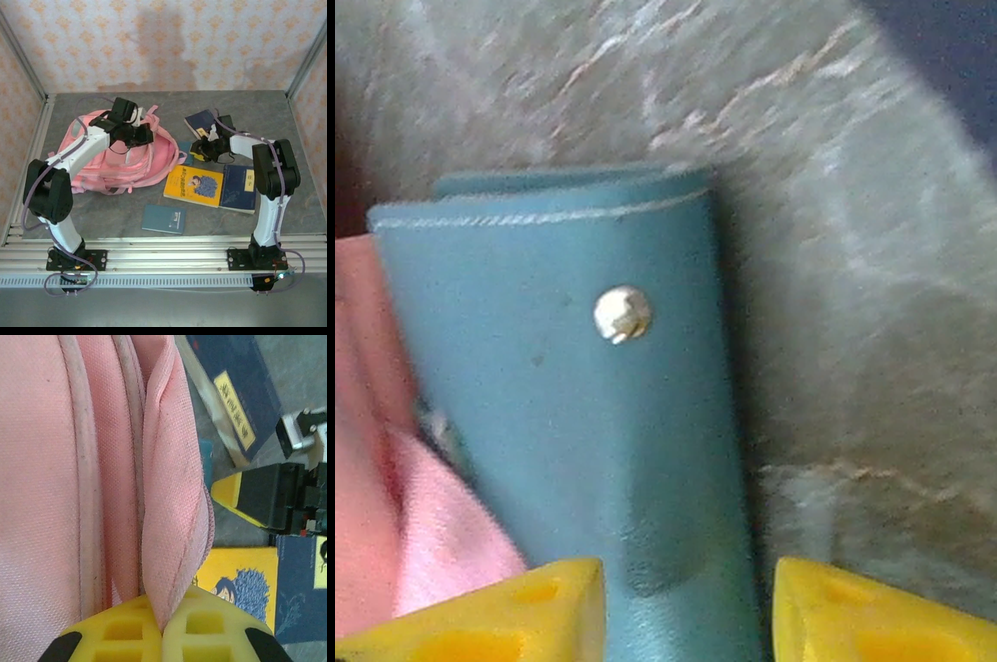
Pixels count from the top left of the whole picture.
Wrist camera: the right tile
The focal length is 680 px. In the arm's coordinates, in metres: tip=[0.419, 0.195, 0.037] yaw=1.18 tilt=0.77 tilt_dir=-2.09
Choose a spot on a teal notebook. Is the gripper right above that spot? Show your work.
Teal notebook: at (579, 375)
Going straight down, the gripper lands at: (692, 589)
Error right in the picture: about -0.013 m
Error up in the picture: about 0.030 m
Picture right, in the arm's axes = (cos(yaw), sin(yaw)) = (cos(1.18), sin(1.18)) = (0.381, 0.925)
Picture up, in the arm's axes = (-sin(yaw), cos(yaw)) = (-0.925, 0.381)
Move = error right * picture right + error up * picture up = -0.013 * (0.381, 0.925) + 0.030 * (-0.925, 0.381) = (-0.033, -0.001) m
Target = tip + move = (0.419, 0.195) + (-0.033, -0.001) = (0.386, 0.194) m
Distance to move = sqrt((-0.033)^2 + (-0.001)^2) = 0.033 m
Lined up (within 0.02 m)? 0.033 >= 0.02, so no
